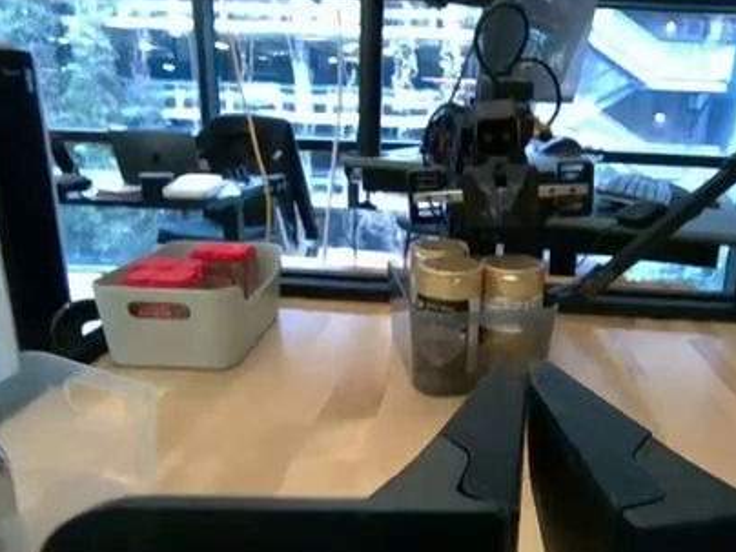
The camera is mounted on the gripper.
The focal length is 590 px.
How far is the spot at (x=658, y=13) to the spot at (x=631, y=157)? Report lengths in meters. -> 0.70m.
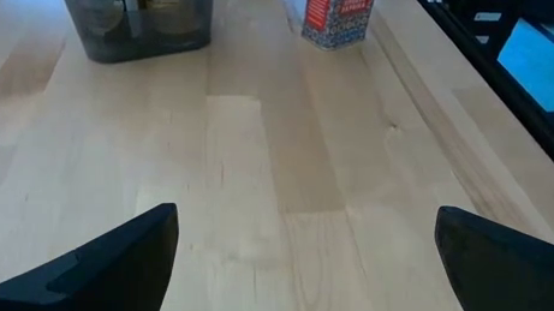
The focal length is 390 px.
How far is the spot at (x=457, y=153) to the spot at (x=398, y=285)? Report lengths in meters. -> 0.14m.
